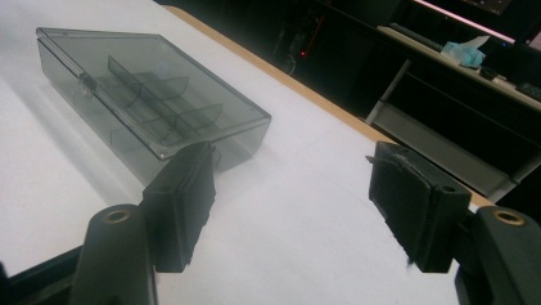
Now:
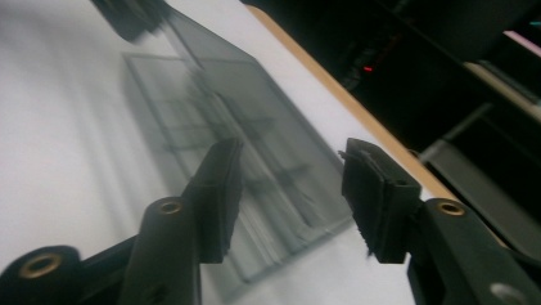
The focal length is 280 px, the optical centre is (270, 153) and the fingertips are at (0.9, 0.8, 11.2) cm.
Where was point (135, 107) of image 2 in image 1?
[61, 84]
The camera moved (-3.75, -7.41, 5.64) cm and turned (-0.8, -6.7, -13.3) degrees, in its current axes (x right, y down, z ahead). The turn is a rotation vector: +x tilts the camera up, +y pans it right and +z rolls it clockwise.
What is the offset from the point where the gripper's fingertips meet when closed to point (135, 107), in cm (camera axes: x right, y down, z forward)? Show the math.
Match in image 1: (61, 84)
Lens distortion: small
Corrected for the turn = (61, 84) rotated by (0.8, 6.7, 13.3) degrees = (127, 45)
Disparity in y = 45 − 107 = -62 px
Pixels from centre = 45 − 153 = -108 px
Depth = (focal length × move down − pixels from centre × move ahead) ÷ disparity = (280 × (-7.41) − (-108) × 5.64) ÷ (-62) = (-2074.8 − (-609.12)) ÷ (-62) = -1465.68 ÷ (-62) = 23.6 cm
Right of the camera = (x − centre x) × depth ÷ focal length = (135 − 270) × 23.6 ÷ 280 = -11.4 cm
Down from the camera = (y − centre y) × depth ÷ focal length = (107 − 153) × 23.6 ÷ 280 = -3.9 cm
Offset = (right, down, depth) − fingertips = (-11.4, -3.9, 23.6) − (0.9, 0.8, 11.2) = (-12.3, -4.7, 12.4) cm
Would closing now pinch that exact spot? no
